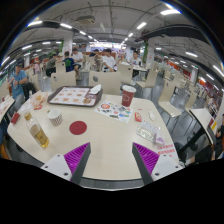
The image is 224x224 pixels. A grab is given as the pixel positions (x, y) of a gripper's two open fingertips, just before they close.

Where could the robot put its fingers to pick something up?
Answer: [[151, 138], [165, 141]]

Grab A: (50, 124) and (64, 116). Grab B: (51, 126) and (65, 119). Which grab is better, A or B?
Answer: A

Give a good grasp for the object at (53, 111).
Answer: [[48, 120], [62, 114]]

